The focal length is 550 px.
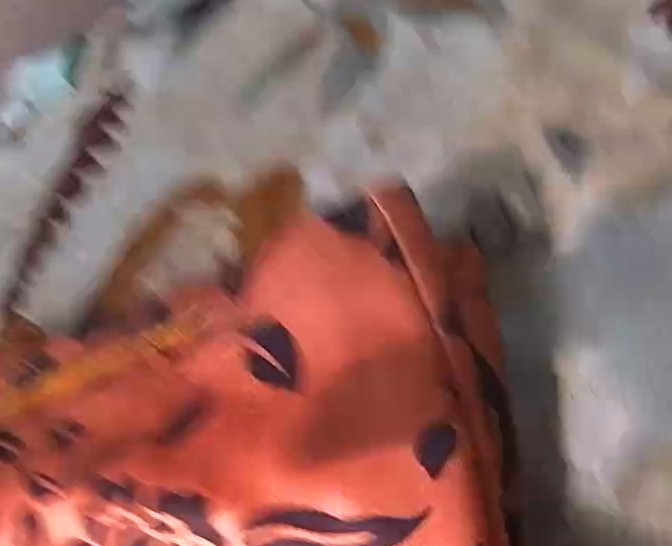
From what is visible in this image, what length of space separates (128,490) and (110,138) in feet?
0.864

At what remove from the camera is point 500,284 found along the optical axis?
0.175m

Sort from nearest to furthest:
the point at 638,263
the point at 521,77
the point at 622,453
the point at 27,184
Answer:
the point at 622,453 → the point at 638,263 → the point at 521,77 → the point at 27,184

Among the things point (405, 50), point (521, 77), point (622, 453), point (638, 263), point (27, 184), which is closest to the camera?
point (622, 453)

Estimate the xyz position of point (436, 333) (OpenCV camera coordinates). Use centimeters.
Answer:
(2.5, 1.4, 13.5)

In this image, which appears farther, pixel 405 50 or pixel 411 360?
pixel 405 50

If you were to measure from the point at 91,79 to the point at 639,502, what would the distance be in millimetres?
445

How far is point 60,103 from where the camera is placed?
0.411 metres

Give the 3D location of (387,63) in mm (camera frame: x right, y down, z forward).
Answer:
(30, -106, 263)

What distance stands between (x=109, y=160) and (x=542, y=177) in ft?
0.834

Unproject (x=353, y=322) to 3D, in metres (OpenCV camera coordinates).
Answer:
(0.005, 0.013, 0.147)

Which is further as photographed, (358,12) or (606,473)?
(358,12)

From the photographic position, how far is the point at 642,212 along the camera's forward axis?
15.9 cm

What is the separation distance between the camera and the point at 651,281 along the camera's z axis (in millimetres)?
141

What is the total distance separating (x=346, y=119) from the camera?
0.835 ft

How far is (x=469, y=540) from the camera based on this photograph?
0.349ft

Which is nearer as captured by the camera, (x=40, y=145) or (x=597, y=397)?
(x=597, y=397)

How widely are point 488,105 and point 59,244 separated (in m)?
0.248

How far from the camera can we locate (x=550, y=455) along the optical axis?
0.136 m

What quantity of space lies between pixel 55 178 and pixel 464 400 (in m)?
0.328

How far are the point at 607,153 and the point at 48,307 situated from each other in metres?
0.281

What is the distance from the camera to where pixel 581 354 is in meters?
0.146

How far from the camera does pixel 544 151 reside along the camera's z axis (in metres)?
0.199
